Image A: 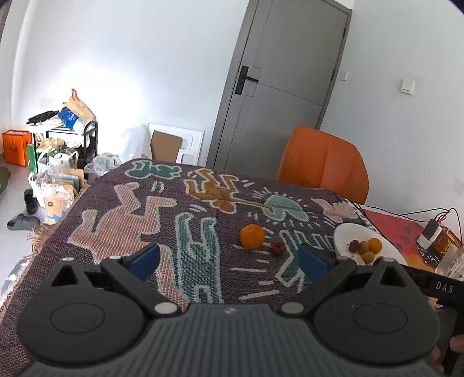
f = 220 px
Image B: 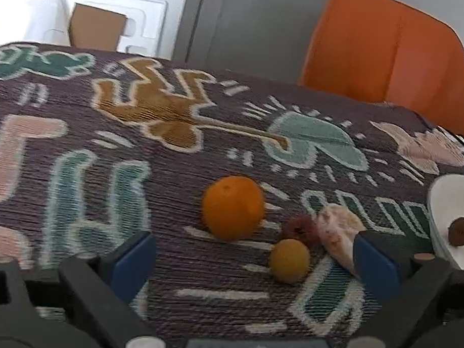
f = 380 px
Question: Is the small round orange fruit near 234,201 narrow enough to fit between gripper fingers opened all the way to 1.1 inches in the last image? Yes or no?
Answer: no

